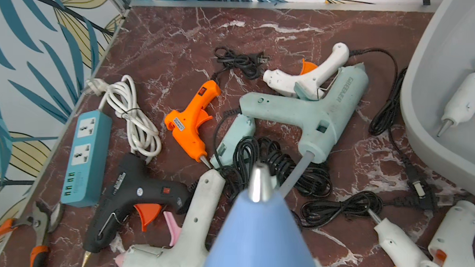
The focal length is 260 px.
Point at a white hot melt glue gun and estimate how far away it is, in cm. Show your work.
Position in the image: (292, 86)
Edges: (276, 91), (343, 65)
Size in the image = sqrt((343 - 276)^2 + (91 - 65)^2) = 72 px
Real size ≈ 11.1 cm
Distance from the camera = focal length * real size / size in the image = 260 * 11.1 / 72 = 40.1 cm
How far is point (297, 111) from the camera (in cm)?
35.5
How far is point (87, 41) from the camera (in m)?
0.62
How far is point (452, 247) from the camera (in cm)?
27.1
